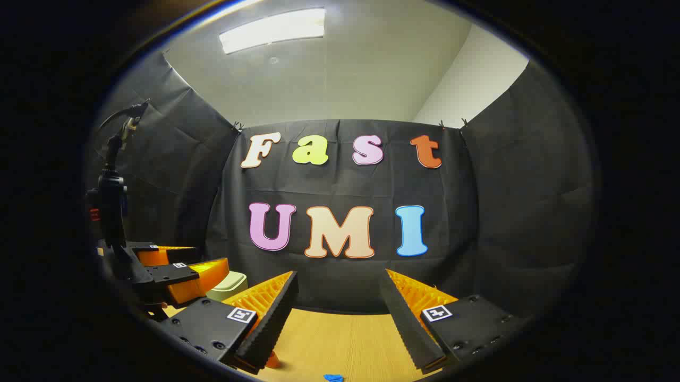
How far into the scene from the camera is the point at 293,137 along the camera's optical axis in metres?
1.155

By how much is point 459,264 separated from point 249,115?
2.985 metres

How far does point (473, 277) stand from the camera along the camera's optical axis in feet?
2.271

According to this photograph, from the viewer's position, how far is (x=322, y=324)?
60.9 cm

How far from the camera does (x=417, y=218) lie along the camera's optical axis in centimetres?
84.5

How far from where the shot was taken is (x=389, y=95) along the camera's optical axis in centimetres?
203.5

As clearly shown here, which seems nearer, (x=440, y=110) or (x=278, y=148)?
(x=278, y=148)

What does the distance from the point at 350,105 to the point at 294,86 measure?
3.088 feet

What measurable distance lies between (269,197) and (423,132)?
1.182 metres

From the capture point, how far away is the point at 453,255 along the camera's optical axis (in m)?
0.753

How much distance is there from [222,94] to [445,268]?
295.7 cm

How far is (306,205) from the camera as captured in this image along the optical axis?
96.0 cm

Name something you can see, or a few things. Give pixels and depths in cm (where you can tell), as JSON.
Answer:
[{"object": "small blue scrap", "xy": [333, 378]}, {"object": "bin", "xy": [229, 285], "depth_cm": 41.3}, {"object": "cable", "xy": [133, 111]}]

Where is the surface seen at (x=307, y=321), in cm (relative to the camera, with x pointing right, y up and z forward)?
(-12.6, -59.4, 63.6)

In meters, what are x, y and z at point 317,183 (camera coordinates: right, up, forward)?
(-0.095, 0.158, 0.999)

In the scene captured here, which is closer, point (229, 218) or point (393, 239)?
point (393, 239)

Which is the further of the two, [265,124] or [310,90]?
[310,90]

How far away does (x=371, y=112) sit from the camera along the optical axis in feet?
7.975
